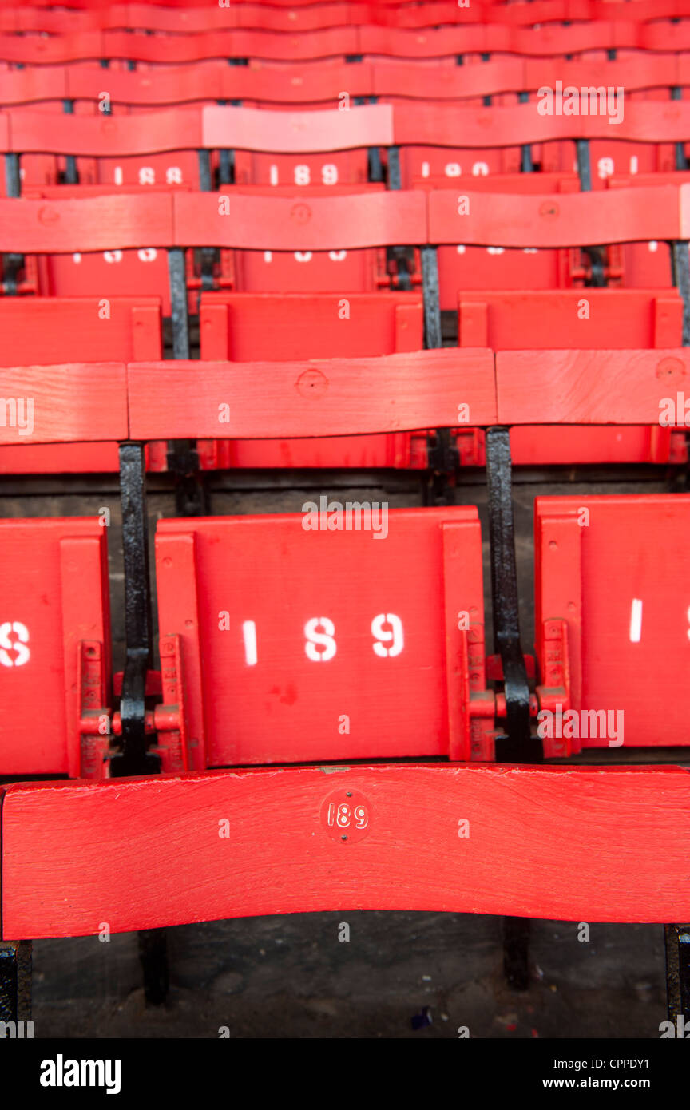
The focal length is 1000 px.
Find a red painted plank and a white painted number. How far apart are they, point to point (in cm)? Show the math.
Red painted plank: pixel (308, 395), depth ~ 124.7 cm
White painted number: pixel (327, 638), depth ~ 122.0 cm
Difference in the image plane ~ 30.2 cm
Depth difference = 124.7 - 122.0 = 2.7 cm
Straight-line distance = sqrt(difference in the image plane**2 + depth difference**2) = sqrt(30.2**2 + 2.7**2) = 30.3 cm
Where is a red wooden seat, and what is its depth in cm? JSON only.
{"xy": [327, 635], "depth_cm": 122.0}
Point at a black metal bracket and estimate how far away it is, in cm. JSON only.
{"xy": [508, 658], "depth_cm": 119.0}
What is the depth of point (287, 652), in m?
1.22
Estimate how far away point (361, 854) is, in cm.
80.0
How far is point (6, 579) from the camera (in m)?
1.20
